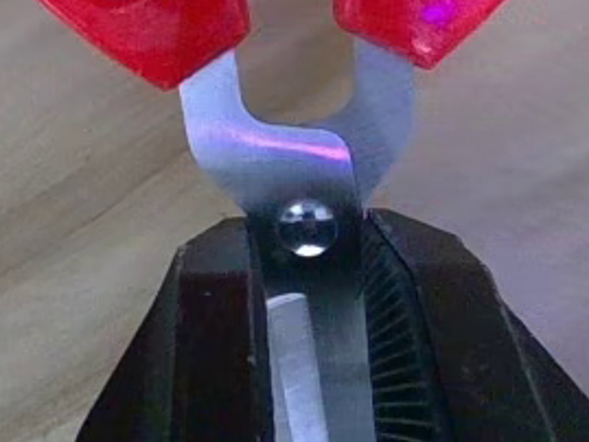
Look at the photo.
Q: Camera-wise, the surface at x=489, y=318 or the surface at x=71, y=141, which is closer? Answer in a sentence.
A: When the surface at x=489, y=318 and the surface at x=71, y=141 are compared by distance to the camera, the closer is the surface at x=489, y=318.
Q: Which is closer: the surface at x=250, y=184, the surface at x=49, y=75? Answer in a sentence.
A: Of the surface at x=250, y=184 and the surface at x=49, y=75, the camera is closer to the surface at x=250, y=184.
Q: If I'm looking through this camera, how far away is the surface at x=64, y=233? No need to be exact. Answer in a sentence.
A: The surface at x=64, y=233 sits 0.12 m from the camera.
Q: distance from camera to the surface at x=522, y=184? No need to be exact. Answer in a sentence.
A: Along the camera's viewing axis, the surface at x=522, y=184 is 0.12 m out.
Q: What's the z-distance of the surface at x=125, y=123 from the camera? No need to be exact. Answer in a sentence.
A: The z-distance from the camera to the surface at x=125, y=123 is 0.12 m.
Q: Length of the straight line joining the surface at x=489, y=318 and the surface at x=49, y=75? No need to be exact. Answer in a sentence.
A: The surface at x=489, y=318 and the surface at x=49, y=75 are 0.07 m apart.
Q: Using depth, how far is the surface at x=125, y=123 from the surface at x=64, y=233? No need to be exact. Answer in a sentence.
A: The surface at x=125, y=123 and the surface at x=64, y=233 are 0.02 m apart.
Q: Could you work out the distance between the surface at x=522, y=184 and the surface at x=250, y=184? No need to be exact. Answer in a sentence.
A: Measured point to point, the surface at x=522, y=184 and the surface at x=250, y=184 are 0.04 m apart.
